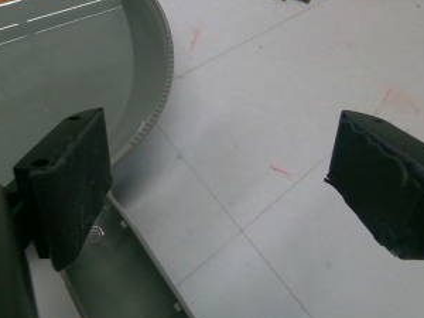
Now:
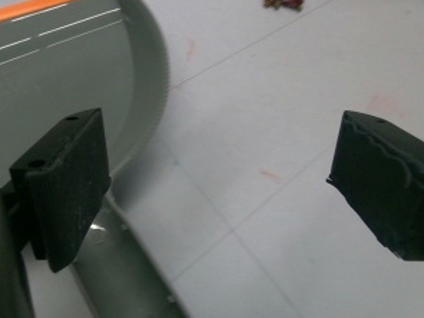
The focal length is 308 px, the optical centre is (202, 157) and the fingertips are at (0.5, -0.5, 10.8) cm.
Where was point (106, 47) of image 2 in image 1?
[103, 34]
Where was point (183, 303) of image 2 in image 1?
[189, 311]
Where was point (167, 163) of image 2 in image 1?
[170, 157]
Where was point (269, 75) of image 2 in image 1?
[277, 67]
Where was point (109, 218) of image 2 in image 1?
[108, 215]
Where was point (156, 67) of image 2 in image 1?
[157, 58]
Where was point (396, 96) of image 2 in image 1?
[410, 91]
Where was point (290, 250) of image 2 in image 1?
[302, 252]
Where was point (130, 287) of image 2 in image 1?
[131, 293]
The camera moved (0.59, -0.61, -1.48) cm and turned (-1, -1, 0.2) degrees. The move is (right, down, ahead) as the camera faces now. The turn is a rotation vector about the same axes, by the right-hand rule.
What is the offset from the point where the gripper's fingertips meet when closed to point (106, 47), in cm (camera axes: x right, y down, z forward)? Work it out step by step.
Same point in image 1: (103, 34)
Lens distortion: small
Without the rotation = (103, 34) rotated by (1, 1, -0.2) degrees = (108, 29)
Disparity in y = 29 - 47 = -18 px
Pixels from centre = 29 - 157 = -128 px
Depth = (focal length · move down - pixels from centre · move ahead) / disparity = (308 · (-0.61) - (-128) · (-1.48)) / (-18) = (-187.88 - 189.44) / (-18) = -377.32 / (-18) = 21.0 cm
Right of the camera = (x - centre x) · depth / focal length = (106 - 202) · 21.0 / 308 = -6.5 cm
Down from the camera = (y - centre y) · depth / focal length = (47 - 157) · 21.0 / 308 = -7.5 cm
Offset = (right, down, depth) - fingertips = (-6.5, -7.5, 21.0) - (0.5, -0.5, 10.8) = (-7.0, -7.0, 10.2) cm
Between the fingers? no
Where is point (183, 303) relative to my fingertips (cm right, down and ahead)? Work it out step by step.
Same point in image 1: (189, 311)
Lens distortion: small
Without the rotation = (189, 311) rotated by (1, 1, -0.2) degrees = (195, 304)
Disparity in x = 195 - 183 = 12 px
Pixels from centre = 195 - 202 = -7 px
Depth = (focal length · move right - pixels from centre · move ahead) / disparity = (308 · 0.59 - (-7) · (-1.48)) / 12 = (181.72 - 10.36) / 12 = 171.36 / 12 = 14.3 cm
Right of the camera = (x - centre x) · depth / focal length = (183 - 202) · 14.3 / 308 = -0.9 cm
Down from the camera = (y - centre y) · depth / focal length = (303 - 157) · 14.3 / 308 = 6.8 cm
Offset = (right, down, depth) - fingertips = (-0.9, 6.8, 14.3) - (0.5, -0.5, 10.8) = (-1.4, 7.3, 3.5) cm
Between the fingers? no
